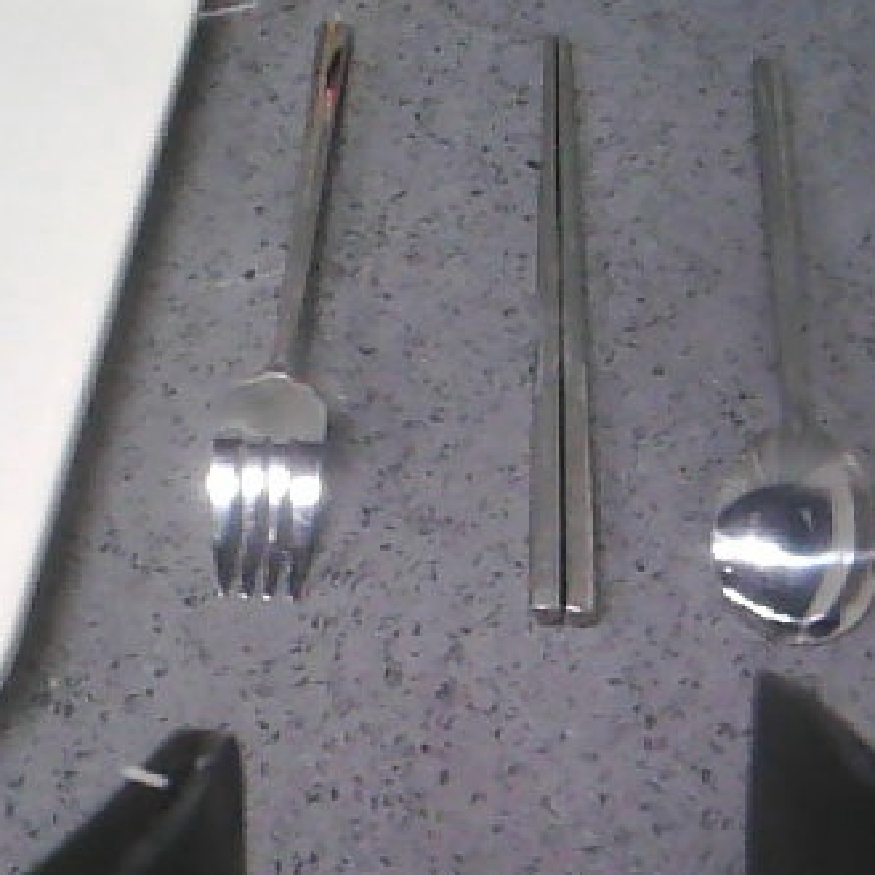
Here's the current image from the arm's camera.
Q1. the 3d offset from hand to the shiny metal handle at column 780, row 184 in hand frame
A1. Right by 3.0 inches, then up by 0.7 inches, then forward by 10.1 inches.

Q2. Which direction and how far sideways to align the fingertips with the spoon?
A2. Right by 2.6 inches.

Q3. From the tips of the fingers, how far is it to the fork?
A3. 7.1 inches.

Q4. What is the remaining forward travel for the fingers to reach the spoon?
A4. 6.6 inches.

